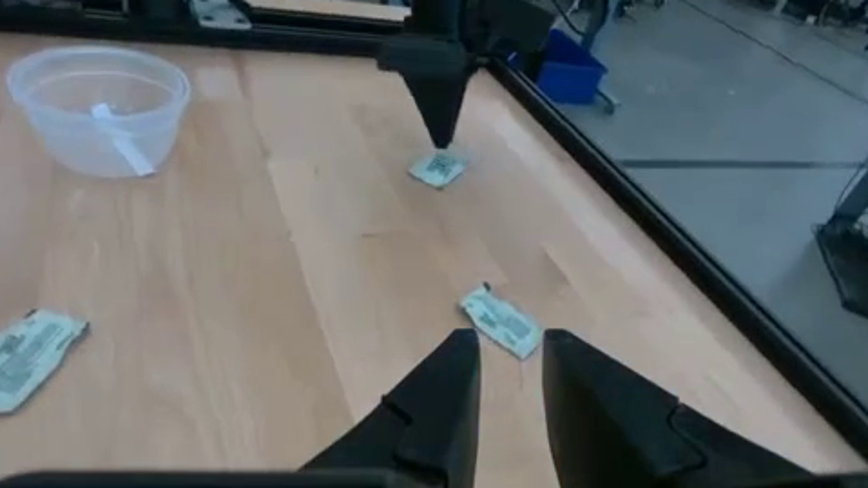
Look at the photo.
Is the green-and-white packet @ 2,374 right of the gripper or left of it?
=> left
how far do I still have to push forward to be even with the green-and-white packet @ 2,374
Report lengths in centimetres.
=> 13.1
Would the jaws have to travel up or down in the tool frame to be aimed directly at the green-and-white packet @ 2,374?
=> down
